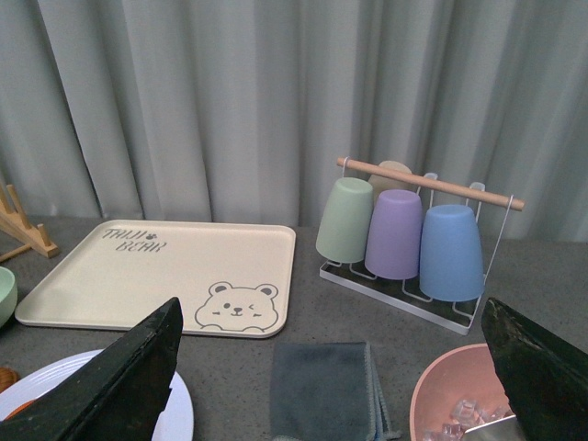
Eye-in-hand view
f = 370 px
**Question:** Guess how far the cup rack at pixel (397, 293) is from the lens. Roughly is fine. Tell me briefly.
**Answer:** Roughly 54 centimetres from the viewpoint.

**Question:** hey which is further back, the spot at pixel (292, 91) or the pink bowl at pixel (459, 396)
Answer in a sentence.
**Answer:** The spot at pixel (292, 91) is farther.

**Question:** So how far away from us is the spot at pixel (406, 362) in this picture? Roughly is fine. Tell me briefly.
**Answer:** Maybe 45 centimetres.

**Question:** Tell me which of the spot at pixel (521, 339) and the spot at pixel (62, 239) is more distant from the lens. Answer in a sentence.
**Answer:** That's the spot at pixel (62, 239).

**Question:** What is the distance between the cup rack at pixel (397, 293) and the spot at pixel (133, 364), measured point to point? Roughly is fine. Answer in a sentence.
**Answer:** My estimate is 51 centimetres.

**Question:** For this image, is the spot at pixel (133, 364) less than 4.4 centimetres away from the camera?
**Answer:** No

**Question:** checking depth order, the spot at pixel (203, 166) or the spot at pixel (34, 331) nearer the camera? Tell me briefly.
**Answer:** The spot at pixel (34, 331), I think.

